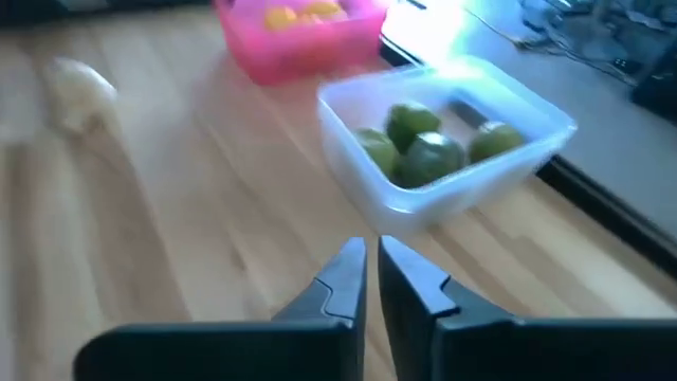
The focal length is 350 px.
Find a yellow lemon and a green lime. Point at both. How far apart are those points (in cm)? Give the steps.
Yellow lemon: pixel (280, 15), depth ≈ 40.5 cm
Green lime: pixel (434, 159), depth ≈ 26.1 cm
Offset in the image plane ≈ 23.3 cm
Depth offset = 40.5 - 26.1 = 14.4 cm
Total distance = √(offset in the image plane² + depth offset²) = √(23.3² + 14.4²) = 27.4 cm
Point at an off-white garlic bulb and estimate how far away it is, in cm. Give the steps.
Location: (83, 93)
Edges: (75, 61), (90, 127)
Apparent size = √((90 - 75)² + (127 - 61)²) = 68 px
Physical size ≈ 5.8 cm
Distance = focal length · physical size / apparent size = 350 · 5.8 / 68 = 29.9 cm
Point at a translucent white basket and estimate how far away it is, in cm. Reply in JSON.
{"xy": [469, 83], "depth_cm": 35.0}
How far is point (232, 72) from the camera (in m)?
0.398
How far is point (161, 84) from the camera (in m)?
0.370
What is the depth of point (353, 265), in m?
0.081
